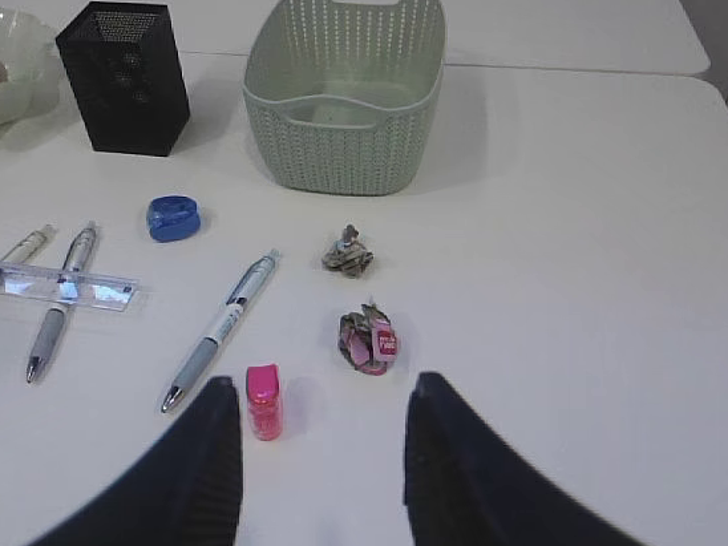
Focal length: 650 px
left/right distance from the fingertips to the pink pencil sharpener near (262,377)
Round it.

Left 3 centimeters.

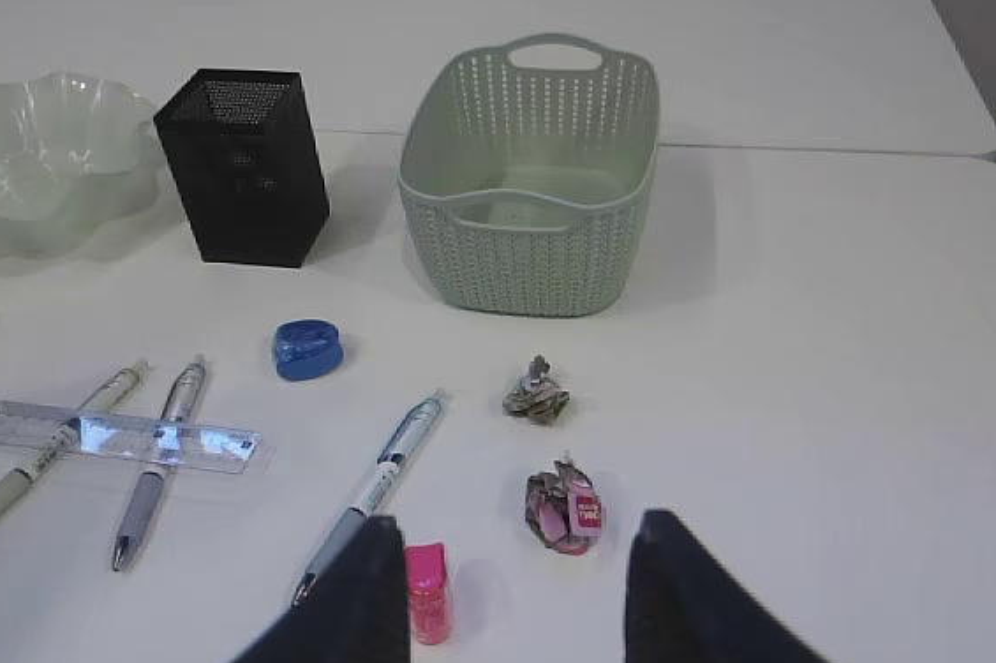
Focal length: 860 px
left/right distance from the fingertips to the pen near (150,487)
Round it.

Left 18 centimeters.

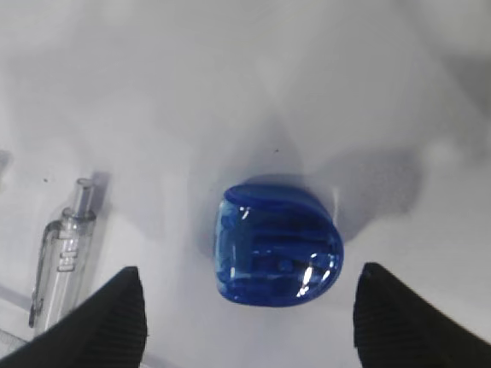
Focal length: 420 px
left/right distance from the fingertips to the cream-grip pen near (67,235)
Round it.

Left 6 centimeters.

